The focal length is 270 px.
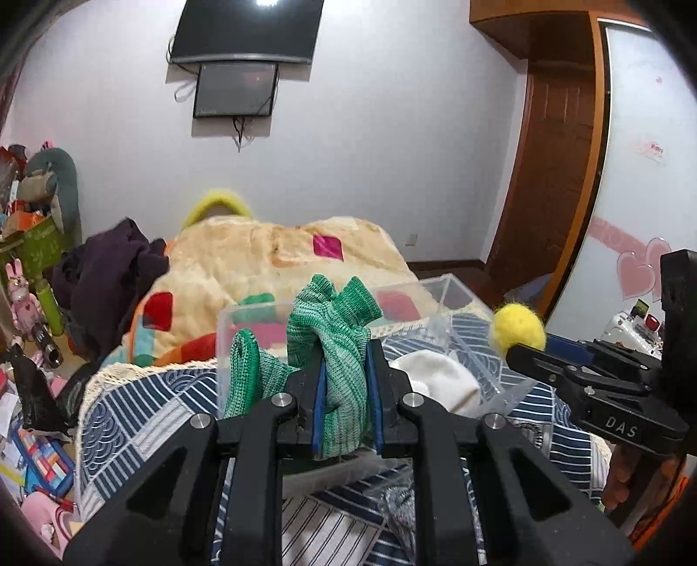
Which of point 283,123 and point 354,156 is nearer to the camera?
point 283,123

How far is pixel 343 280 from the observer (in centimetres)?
62.3

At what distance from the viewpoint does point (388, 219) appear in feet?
5.71

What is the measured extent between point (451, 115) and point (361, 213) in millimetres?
963

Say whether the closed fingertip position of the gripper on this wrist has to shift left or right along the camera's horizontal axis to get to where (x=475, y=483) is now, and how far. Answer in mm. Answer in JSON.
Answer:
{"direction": "right", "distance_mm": 37}

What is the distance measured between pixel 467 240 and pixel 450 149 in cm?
83.8

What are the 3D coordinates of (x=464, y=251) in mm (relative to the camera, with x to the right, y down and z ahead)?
(1022, -267, 2205)

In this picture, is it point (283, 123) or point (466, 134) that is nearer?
point (283, 123)

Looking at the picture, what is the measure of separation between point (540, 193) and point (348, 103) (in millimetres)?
1563

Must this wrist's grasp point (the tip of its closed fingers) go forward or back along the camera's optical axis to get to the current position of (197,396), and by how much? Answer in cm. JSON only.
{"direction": "forward", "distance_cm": 8.8}

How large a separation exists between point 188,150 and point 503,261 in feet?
7.95

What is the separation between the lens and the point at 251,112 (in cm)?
104.4

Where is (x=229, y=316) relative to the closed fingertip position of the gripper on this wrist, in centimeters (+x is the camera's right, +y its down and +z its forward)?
(-10.6, -0.4, 9.1)

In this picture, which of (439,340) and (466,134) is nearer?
(439,340)

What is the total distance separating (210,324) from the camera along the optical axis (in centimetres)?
48.8

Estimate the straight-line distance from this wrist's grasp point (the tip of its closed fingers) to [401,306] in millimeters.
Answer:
193

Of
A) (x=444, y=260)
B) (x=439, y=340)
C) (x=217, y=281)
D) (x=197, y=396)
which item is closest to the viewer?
(x=197, y=396)

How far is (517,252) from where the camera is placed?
189.1 cm

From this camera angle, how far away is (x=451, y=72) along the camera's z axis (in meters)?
1.31

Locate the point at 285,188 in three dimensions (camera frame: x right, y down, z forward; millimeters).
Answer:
(-348, -513, 1384)

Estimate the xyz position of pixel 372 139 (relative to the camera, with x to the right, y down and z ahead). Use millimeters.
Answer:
(140, -832, 1414)

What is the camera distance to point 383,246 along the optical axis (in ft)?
2.69

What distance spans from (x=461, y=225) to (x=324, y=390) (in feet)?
7.28

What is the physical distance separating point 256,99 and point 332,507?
1426 mm

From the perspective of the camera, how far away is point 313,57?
3.404 ft

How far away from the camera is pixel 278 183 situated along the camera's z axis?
1358mm

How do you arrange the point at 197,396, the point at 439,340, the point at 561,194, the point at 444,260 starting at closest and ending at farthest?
the point at 197,396, the point at 439,340, the point at 561,194, the point at 444,260
